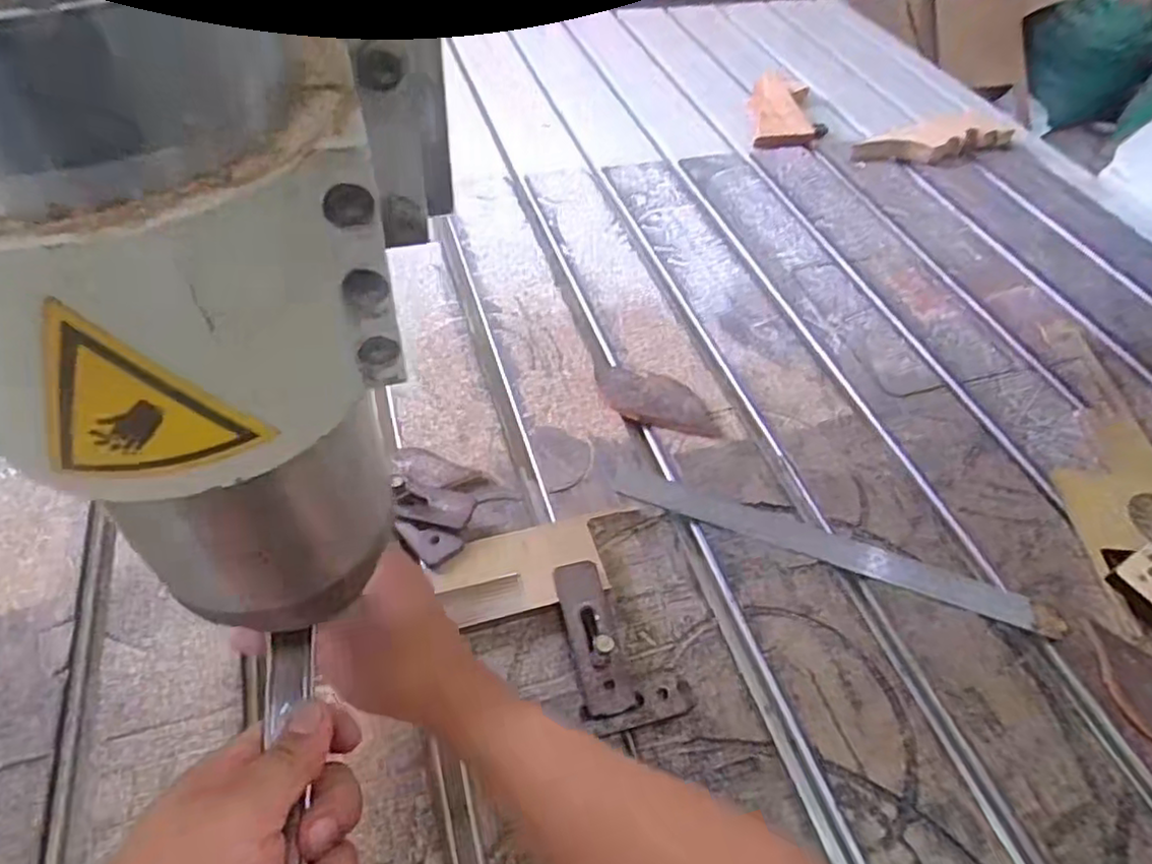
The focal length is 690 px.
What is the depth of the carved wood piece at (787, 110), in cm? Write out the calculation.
Edge pixels: (752, 128), (826, 128)
Actual span ≈ 10.0 cm
Apparent span = 826 − 752 = 74 px
Distance from the camera = focal length × actual span ÷ apparent span = 690 × 10.0 ÷ 74 = 93.2 cm
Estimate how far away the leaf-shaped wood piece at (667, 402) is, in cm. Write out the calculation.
Edge pixels: (596, 371), (722, 436)
Actual span ≈ 12.0 cm
Apparent span = √((722 − 596)² + (436 − 371)²) = 142 px
Distance from the camera = focal length × actual span ÷ apparent span = 690 × 12.0 ÷ 142 = 58.3 cm
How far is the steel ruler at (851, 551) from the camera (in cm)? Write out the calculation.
Edge pixels: (614, 474), (1035, 615)
Actual span ≈ 33.1 cm
Apparent span = √((1035 − 614)² + (615 − 474)²) = 444 px
Distance from the camera = focal length × actual span ÷ apparent span = 690 × 33.1 ÷ 444 = 51.4 cm
